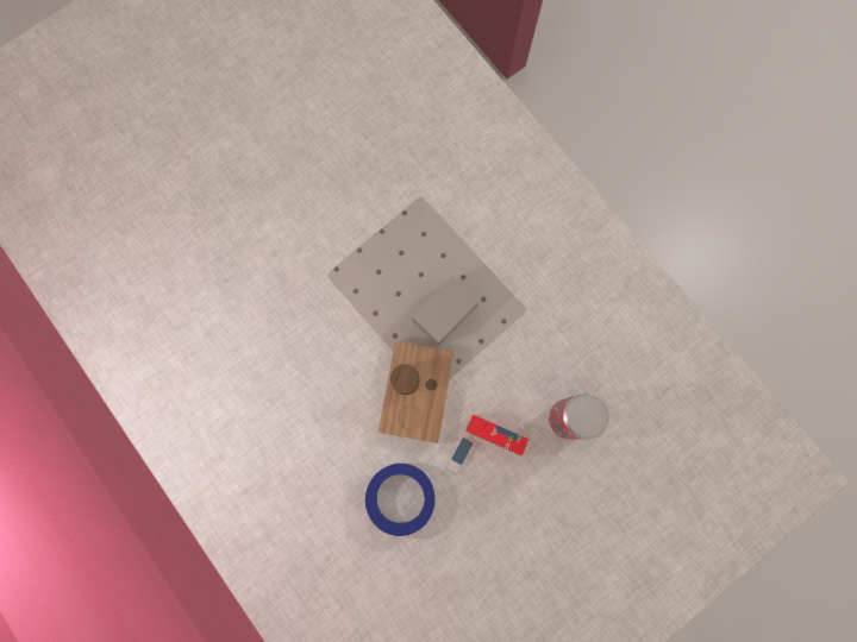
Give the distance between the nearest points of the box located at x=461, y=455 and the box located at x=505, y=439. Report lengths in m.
0.011m
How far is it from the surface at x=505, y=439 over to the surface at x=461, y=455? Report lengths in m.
0.077m
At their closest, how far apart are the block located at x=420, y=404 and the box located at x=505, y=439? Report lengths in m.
0.041m
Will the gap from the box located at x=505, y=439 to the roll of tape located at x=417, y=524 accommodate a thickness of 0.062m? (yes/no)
yes
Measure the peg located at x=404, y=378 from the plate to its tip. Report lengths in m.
0.037m
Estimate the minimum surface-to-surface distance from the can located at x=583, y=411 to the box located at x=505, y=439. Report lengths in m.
0.045m
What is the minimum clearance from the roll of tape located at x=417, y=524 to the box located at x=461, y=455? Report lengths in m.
0.031m
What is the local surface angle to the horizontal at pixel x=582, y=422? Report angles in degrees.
0 degrees
